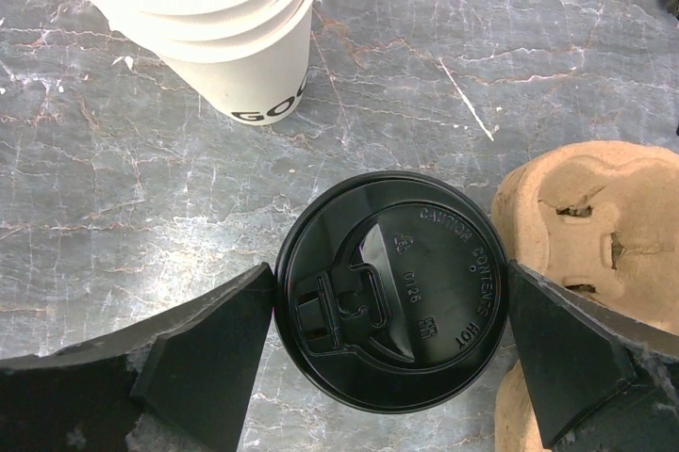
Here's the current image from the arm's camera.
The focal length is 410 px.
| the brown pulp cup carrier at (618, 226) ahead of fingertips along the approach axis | 0.07 meters |
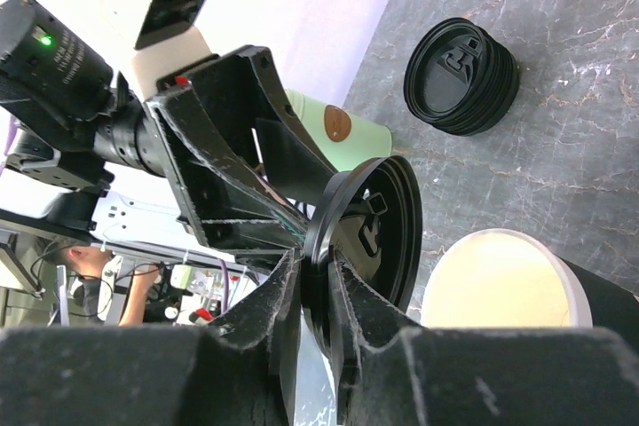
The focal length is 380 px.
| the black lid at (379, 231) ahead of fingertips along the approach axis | 0.03 meters |
